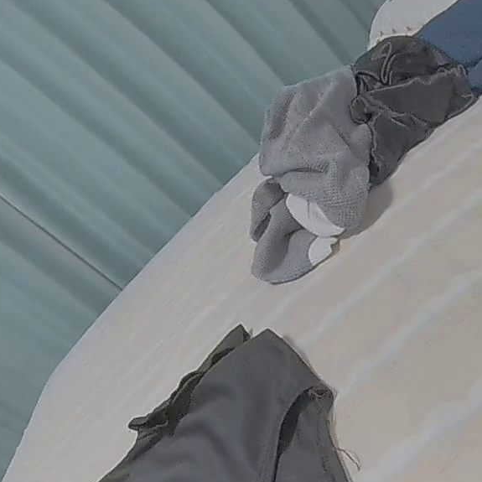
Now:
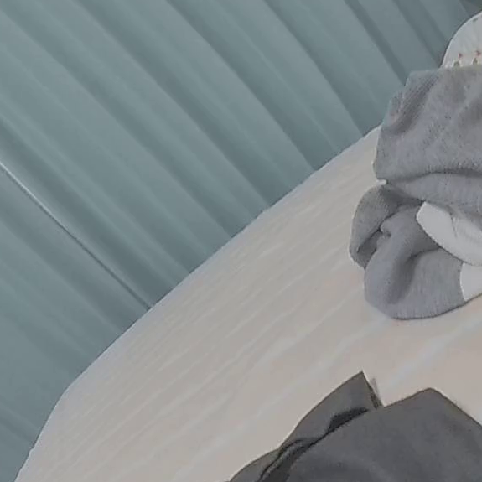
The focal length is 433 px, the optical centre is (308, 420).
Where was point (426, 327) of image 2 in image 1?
[287, 288]
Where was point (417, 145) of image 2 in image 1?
[280, 150]
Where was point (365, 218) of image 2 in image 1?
[258, 206]
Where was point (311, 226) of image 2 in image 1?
[242, 209]
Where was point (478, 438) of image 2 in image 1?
[287, 357]
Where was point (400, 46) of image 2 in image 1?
[335, 25]
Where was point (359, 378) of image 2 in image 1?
[239, 328]
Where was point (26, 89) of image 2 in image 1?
out of view
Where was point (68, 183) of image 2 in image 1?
[36, 182]
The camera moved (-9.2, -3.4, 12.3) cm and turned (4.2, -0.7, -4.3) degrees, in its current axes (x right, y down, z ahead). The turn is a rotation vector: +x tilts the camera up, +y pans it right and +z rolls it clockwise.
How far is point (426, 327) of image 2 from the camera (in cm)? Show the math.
Same point in image 1: (287, 288)
Lens distortion: small
With the camera's turn undone = (287, 288) rotated by (-4.2, 0.7, 4.3) degrees = (301, 321)
Parallax in x = 301 - 426 = -125 px
Pixels from centre = 301 - 308 = -7 px
Depth = (focal length × move right - pixels from centre × move ahead) / parallax = (433 × (-9.2) - (-7) × 12.3) / (-125) = (-3983.6 - (-86.1)) / (-125) = -3897.5 / (-125) = 31.2 cm
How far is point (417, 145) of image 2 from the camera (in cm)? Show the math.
Same point in image 1: (280, 150)
Lens distortion: too large to triangulate
Depth ≈ 30.9 cm
